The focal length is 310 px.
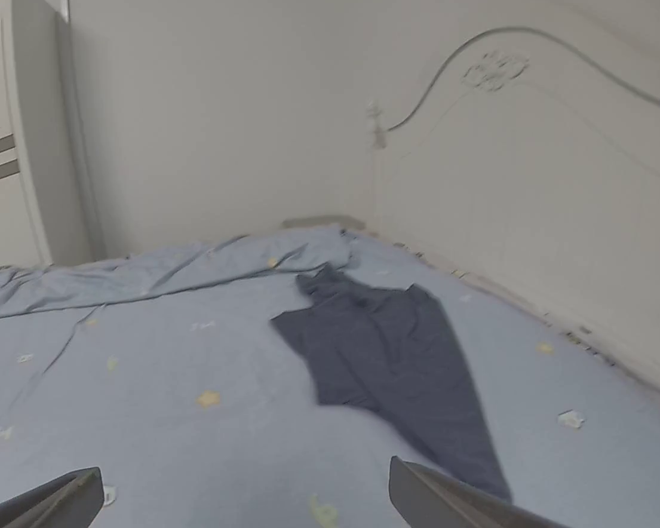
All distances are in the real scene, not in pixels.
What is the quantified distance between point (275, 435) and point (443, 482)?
0.312 metres

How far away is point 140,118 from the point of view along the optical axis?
4.862ft

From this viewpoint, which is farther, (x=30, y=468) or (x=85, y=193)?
(x=85, y=193)

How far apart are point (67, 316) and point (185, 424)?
1.928 feet

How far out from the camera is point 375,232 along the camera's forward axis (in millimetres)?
1479

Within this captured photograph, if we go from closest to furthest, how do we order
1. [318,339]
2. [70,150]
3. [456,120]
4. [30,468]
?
1. [30,468]
2. [318,339]
3. [456,120]
4. [70,150]

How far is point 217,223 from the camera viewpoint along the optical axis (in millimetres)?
1793

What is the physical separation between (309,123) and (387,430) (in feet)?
5.947

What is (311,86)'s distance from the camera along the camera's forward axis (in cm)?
177.3

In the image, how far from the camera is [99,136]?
141.5 cm

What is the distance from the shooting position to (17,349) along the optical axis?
17.22 inches

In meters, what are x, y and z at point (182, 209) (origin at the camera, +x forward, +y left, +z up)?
(1.700, 0.853, 0.351)

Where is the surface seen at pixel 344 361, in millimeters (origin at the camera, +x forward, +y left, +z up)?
(473, -26, -148)

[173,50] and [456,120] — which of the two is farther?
[173,50]

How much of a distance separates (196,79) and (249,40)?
1.260ft

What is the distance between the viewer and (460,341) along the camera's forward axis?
0.559 metres

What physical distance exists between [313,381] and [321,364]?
0.038 m

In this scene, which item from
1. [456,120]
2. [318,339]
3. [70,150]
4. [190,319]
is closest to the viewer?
[318,339]

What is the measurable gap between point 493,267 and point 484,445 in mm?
606

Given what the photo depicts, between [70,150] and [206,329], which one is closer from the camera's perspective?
[206,329]

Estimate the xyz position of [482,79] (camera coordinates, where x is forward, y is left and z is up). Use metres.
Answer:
(0.759, -0.416, 0.479)

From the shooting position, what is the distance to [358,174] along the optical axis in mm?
2006

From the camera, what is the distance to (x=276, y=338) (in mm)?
558
